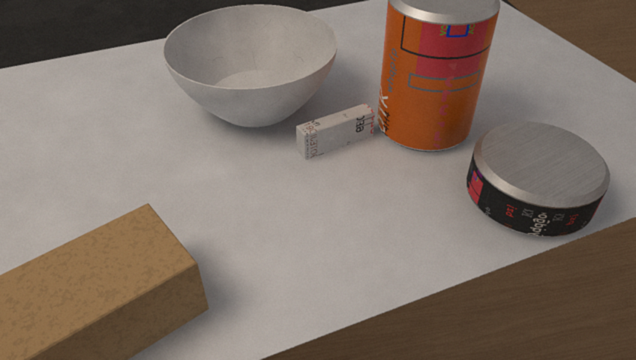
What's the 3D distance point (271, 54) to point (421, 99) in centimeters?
Roughly 16.5 centimetres
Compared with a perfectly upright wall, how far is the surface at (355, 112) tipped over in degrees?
Roughly 89°
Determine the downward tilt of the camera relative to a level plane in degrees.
Roughly 43°
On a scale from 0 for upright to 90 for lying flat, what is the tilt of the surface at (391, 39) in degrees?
Roughly 0°
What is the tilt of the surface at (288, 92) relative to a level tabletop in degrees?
Roughly 74°
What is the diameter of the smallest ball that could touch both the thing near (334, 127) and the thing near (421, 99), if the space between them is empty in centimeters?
Roughly 0.7 centimetres
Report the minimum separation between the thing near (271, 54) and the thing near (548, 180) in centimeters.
Roughly 12.0 centimetres
